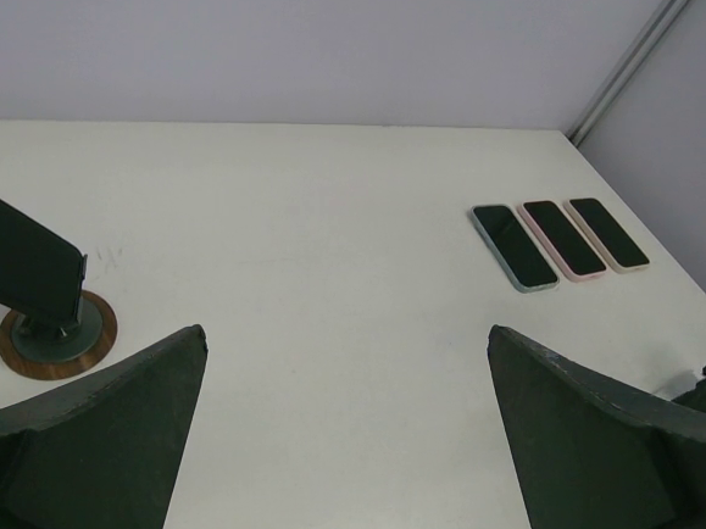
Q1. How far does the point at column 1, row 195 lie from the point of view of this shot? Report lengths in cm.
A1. I'd estimate 50.3 cm.

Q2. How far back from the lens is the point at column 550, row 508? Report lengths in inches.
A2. Maybe 4.0 in.

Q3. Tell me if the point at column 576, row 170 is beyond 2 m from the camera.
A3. nope

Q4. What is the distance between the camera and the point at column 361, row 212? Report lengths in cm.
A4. I'd estimate 63.8 cm.

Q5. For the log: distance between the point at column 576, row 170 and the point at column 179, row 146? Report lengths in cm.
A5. About 67.7 cm, straight-line.

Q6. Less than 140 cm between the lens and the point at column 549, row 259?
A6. yep

